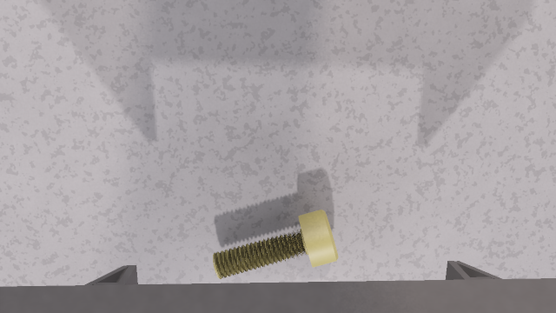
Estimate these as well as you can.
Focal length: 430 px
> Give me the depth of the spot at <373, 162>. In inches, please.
6.3 in
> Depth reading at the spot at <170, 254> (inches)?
6.5 in
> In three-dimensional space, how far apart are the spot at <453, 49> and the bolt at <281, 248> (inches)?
3.7 in
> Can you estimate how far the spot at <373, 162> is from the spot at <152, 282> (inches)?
3.8 in
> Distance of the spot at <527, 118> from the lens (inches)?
6.2 in
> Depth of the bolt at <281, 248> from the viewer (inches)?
6.1 in
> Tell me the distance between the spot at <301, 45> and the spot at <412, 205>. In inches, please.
2.9 in
